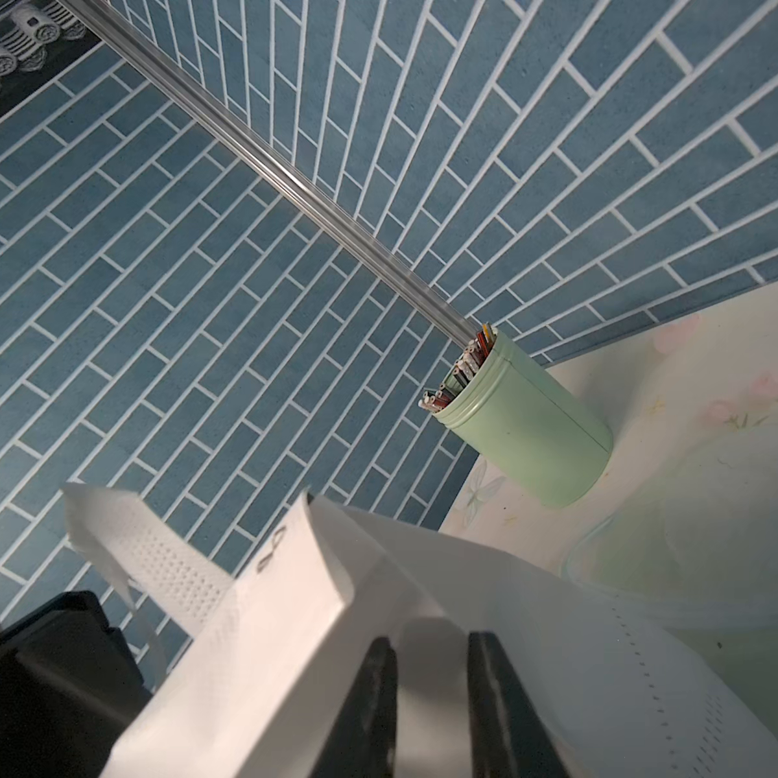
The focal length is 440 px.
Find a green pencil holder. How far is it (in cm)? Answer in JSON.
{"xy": [514, 414], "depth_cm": 41.6}
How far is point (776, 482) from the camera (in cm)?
28.1
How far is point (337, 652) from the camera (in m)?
0.090
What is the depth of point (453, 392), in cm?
43.9
